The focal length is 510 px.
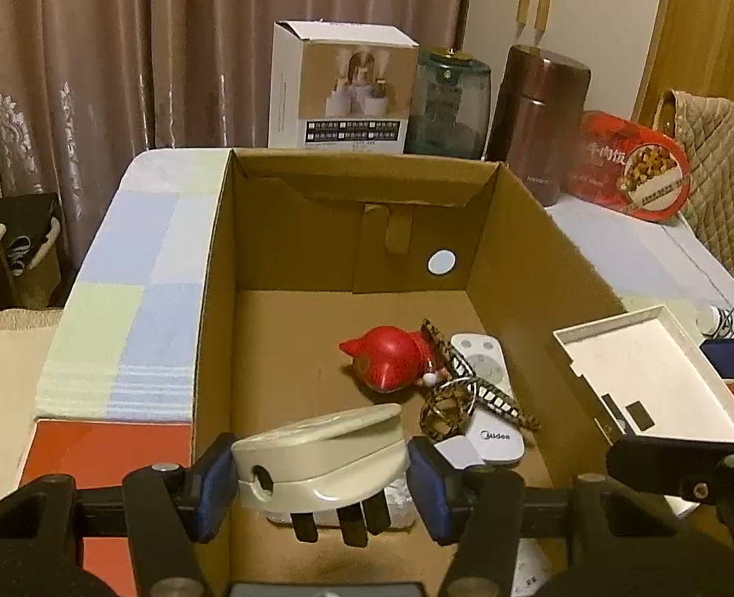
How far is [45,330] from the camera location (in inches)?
27.80

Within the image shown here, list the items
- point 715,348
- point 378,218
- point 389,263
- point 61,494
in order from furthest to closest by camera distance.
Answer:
1. point 389,263
2. point 378,218
3. point 715,348
4. point 61,494

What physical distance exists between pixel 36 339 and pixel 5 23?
1054 millimetres

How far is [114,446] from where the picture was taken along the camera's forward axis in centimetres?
28.7

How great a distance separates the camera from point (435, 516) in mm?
104

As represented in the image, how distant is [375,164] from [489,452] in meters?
0.218

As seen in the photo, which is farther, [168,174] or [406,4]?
[406,4]

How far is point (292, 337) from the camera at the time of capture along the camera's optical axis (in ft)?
1.269

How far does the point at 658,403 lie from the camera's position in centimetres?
18.2

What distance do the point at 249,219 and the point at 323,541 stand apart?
24.0cm

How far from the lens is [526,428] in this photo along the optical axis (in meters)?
0.324

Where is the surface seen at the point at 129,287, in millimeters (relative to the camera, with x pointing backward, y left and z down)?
(-406, 206, -11)

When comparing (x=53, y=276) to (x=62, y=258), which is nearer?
(x=53, y=276)

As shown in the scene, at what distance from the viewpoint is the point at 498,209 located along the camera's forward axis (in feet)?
1.289

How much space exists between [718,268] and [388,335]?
55.5 cm

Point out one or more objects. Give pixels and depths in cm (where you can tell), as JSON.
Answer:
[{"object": "open cardboard box", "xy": [209, 299]}, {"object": "white Midea remote", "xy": [488, 420], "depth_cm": 32.6}, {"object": "red figurine", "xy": [389, 356], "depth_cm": 33.0}, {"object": "white product carton", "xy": [340, 87], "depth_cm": 50.0}, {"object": "red food tub", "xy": [635, 162], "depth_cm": 63.5}, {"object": "green glass jar", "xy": [448, 105]}]

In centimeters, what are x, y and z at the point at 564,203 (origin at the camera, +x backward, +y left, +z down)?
(-66.0, -27.6, -13.3)

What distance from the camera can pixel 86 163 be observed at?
4.530 feet
